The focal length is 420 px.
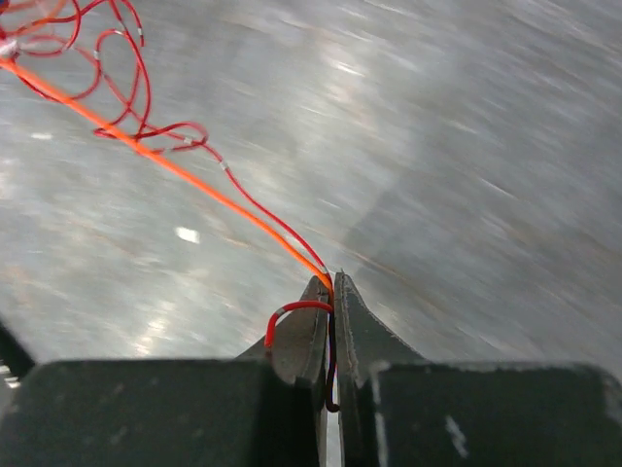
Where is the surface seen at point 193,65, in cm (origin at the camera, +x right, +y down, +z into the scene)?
(-4.8, -6.9, 17.5)

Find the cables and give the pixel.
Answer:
(169, 160)

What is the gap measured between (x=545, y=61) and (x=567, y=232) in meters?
0.05

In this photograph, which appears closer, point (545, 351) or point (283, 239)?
point (545, 351)

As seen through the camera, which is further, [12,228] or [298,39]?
[12,228]

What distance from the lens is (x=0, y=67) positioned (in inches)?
8.74

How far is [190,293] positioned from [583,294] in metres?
0.16

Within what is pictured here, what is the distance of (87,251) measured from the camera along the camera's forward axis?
0.741 ft

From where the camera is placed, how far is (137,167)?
0.20 metres

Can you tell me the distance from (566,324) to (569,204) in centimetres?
4.1

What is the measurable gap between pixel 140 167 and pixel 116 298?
73 mm

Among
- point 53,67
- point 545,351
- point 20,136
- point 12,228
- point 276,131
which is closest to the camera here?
point 545,351

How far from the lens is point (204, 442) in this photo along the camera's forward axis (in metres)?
0.03

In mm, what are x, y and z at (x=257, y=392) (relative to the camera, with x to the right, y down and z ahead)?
(-4, 13, 34)

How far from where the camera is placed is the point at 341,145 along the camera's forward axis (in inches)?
6.17

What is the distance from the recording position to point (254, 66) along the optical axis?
164mm

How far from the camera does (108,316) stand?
231 mm

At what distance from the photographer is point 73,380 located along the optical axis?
0.03 meters
